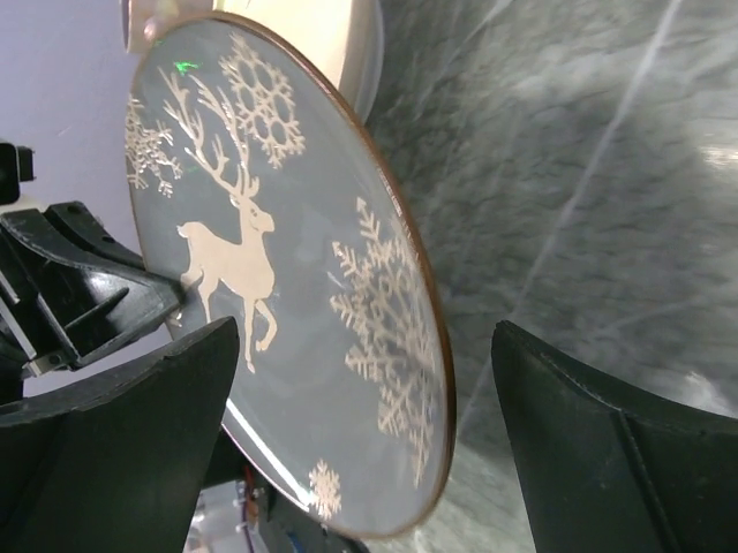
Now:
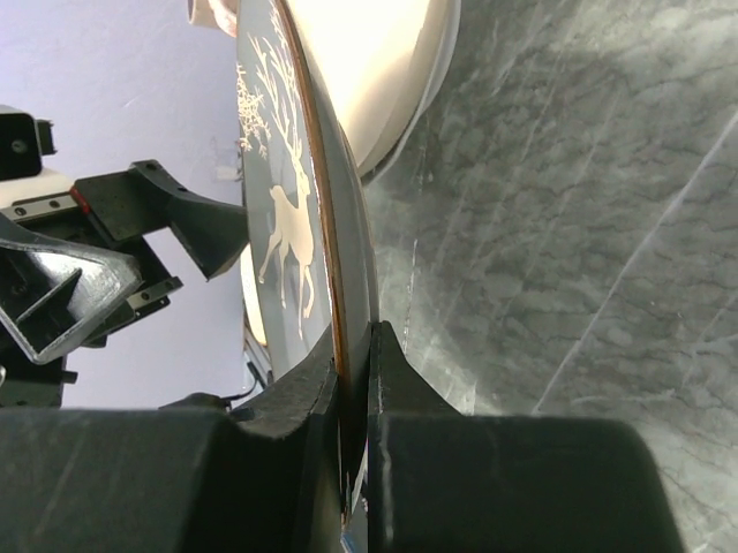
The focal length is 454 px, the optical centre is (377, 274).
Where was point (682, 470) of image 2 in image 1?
hidden
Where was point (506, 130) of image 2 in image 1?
[429, 151]
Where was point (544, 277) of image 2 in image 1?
[469, 282]
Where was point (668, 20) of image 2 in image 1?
[550, 54]
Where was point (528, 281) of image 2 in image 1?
[455, 287]
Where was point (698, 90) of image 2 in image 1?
[578, 113]
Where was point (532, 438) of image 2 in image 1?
on the gripper
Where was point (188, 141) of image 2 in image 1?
hidden
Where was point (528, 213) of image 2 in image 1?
[452, 225]
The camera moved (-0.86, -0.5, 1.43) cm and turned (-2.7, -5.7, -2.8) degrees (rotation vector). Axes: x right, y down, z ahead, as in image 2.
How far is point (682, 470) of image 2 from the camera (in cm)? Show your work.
In image 1: hidden, so can't triangulate
Estimated depth ≈ 15.6 cm
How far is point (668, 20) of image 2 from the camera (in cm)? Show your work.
In image 1: (550, 54)
Lens distortion: small
Corrected for the turn = (550, 54) rotated by (2.7, 5.7, 2.8) degrees = (621, 26)
Shift in x = 621 − 668 = -47 px
Pixels from centre = 621 − 377 = 244 px
Depth = (focal length × move right − pixels from centre × move ahead) ÷ shift = (454 × (-0.86) − 244 × 1.43) ÷ (-47) = (-390.44 − 348.92) ÷ (-47) = -739.36 ÷ (-47) = 15.7 cm
